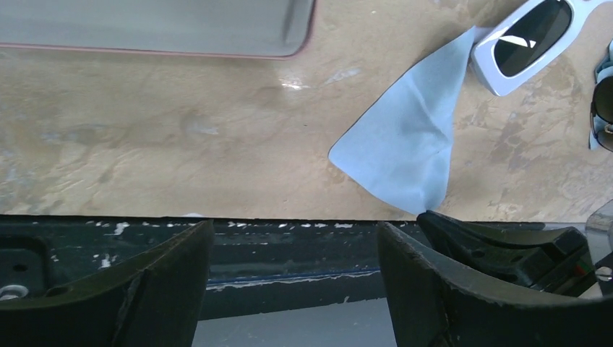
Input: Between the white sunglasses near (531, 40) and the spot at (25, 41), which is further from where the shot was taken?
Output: the white sunglasses near (531, 40)
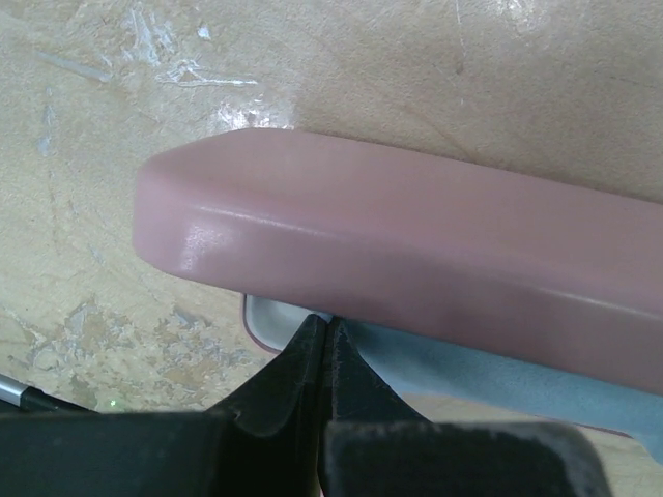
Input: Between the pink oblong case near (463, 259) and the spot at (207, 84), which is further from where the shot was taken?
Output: the spot at (207, 84)
